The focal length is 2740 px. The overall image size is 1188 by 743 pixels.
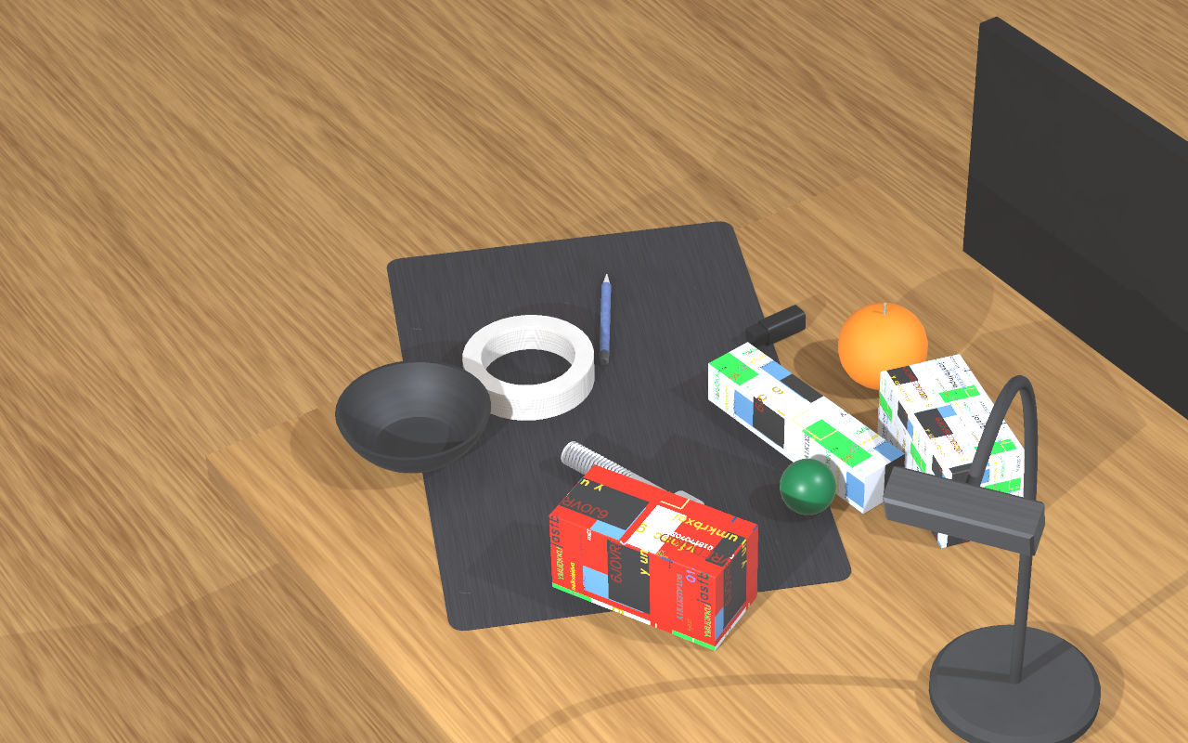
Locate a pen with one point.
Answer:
[605,321]

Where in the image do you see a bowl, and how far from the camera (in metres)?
(413, 414), 2.175 metres

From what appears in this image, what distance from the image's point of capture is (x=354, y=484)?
2.121 metres

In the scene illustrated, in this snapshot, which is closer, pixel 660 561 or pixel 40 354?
pixel 660 561

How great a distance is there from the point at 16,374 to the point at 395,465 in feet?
5.739

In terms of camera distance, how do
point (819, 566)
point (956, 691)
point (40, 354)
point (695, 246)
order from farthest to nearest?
point (40, 354) → point (695, 246) → point (819, 566) → point (956, 691)

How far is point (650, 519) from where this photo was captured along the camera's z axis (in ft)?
6.468

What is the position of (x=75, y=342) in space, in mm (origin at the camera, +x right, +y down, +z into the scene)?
(-715, -40, 3771)

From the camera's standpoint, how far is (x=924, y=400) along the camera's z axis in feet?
6.784

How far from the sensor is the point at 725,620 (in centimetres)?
196.7

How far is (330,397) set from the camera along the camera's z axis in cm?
366.4

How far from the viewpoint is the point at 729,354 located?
2172 millimetres

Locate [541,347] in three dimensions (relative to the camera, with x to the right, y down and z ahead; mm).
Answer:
(-43, -19, 2242)

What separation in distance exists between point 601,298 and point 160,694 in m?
1.176

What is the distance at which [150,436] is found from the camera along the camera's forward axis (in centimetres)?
361.2

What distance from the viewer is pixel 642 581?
196.6cm

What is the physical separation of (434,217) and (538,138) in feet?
0.812

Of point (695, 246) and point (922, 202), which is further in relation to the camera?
point (922, 202)

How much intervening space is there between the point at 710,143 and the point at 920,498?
2.567 meters
